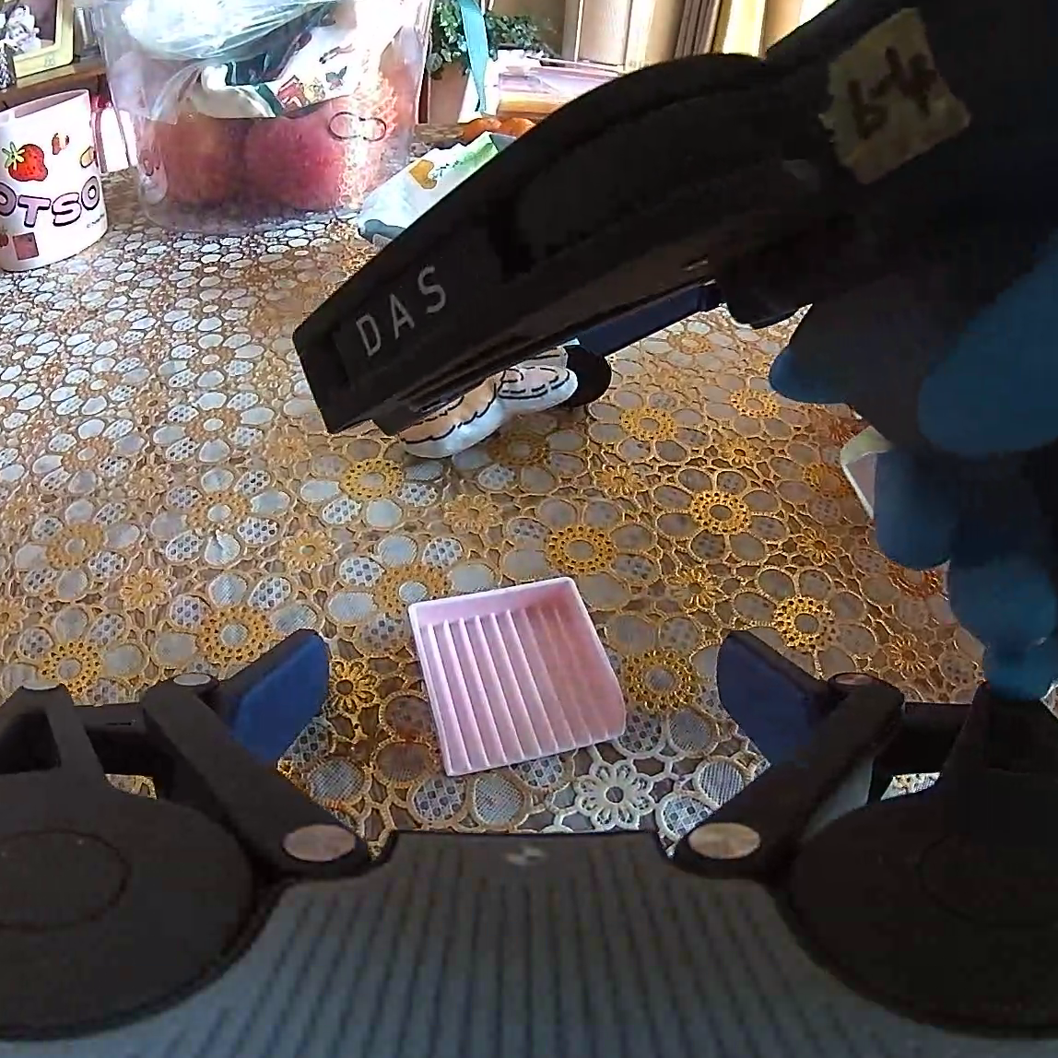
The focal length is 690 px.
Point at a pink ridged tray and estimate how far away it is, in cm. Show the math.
Pixel: (518, 676)
Opposite edges: (427, 692), (604, 652)
Apparent size = √((604 - 427)² + (692 - 652)²) = 181 px
Physical size ≈ 4.2 cm
Depth = focal length × physical size / apparent size = 690 × 4.2 / 181 = 16.0 cm
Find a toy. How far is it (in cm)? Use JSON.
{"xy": [476, 418], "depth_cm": 20.5}
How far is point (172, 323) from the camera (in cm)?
27.6
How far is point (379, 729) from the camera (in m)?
0.148
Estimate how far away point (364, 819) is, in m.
0.131
